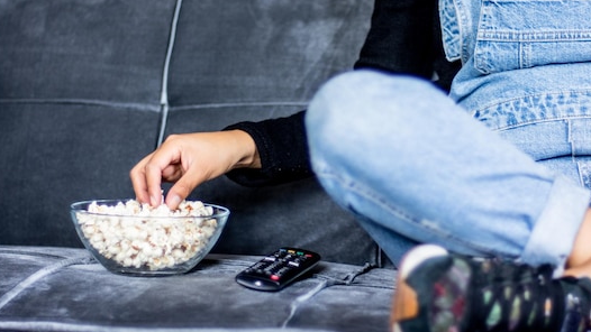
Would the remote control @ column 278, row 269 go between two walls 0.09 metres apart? yes
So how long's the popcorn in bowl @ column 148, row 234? 0.2 metres
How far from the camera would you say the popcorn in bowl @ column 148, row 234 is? 1.8 metres
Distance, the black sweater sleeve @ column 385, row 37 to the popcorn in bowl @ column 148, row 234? 0.5 metres
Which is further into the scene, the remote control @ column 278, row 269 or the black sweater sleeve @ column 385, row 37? the black sweater sleeve
